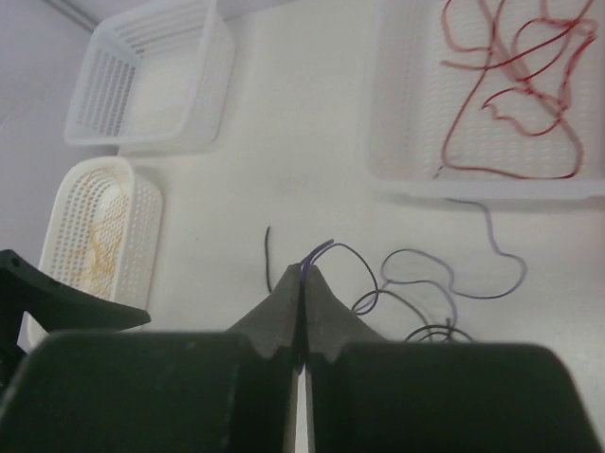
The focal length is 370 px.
From this vantage point, how far off is point (556, 350)?
35.6 centimetres.
From this vantage point, how far off is point (75, 440)?
2.9 centimetres.
From this vantage point, how far off is point (533, 238)?
38.6 centimetres.
From this vantage point, how far off is point (268, 58)?
63.4 centimetres.
From this vantage point, how far off is point (267, 21)?
65.6 centimetres.
From this vantage point, how far off is point (476, 306)?
39.8 centimetres.
Along the viewing direction, how far away is point (66, 211)?
72.5 centimetres.
